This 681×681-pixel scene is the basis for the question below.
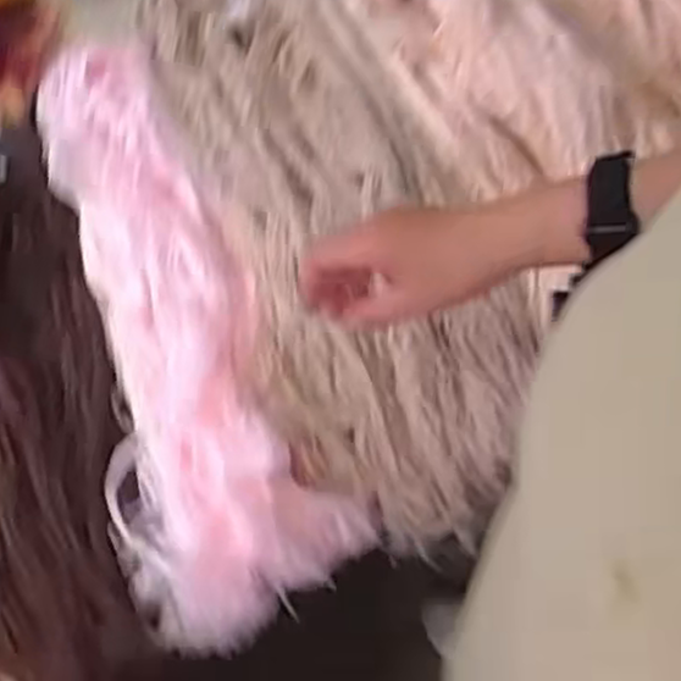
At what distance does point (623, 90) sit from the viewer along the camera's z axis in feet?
2.49

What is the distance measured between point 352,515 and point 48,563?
0.712ft

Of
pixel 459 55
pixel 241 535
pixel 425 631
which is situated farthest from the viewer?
pixel 425 631

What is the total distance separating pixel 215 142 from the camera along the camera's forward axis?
0.81 metres

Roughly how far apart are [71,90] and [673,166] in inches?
21.80

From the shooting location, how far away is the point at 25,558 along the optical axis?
681mm

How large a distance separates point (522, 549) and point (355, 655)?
35.96 inches

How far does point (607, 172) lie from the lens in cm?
53.1

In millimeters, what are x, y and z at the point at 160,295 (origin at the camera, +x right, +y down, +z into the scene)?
(-144, -36, 758)

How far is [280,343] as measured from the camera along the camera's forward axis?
733 mm

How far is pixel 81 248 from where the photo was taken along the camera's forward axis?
784 mm

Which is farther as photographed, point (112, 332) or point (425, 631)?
point (425, 631)

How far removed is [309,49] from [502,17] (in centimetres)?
17.0

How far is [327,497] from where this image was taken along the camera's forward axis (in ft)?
2.25

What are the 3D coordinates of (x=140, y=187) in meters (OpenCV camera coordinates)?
(-0.172, -0.132, 0.814)

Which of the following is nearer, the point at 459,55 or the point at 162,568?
the point at 162,568

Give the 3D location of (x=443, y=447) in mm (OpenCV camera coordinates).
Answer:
(74, 76, 680)

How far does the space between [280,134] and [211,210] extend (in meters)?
0.09

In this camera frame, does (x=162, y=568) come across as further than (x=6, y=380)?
No

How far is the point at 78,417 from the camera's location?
0.73 metres

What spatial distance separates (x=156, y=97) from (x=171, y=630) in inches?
17.46

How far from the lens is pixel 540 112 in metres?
0.76

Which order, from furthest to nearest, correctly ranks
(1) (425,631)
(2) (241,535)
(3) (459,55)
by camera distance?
1. (1) (425,631)
2. (3) (459,55)
3. (2) (241,535)
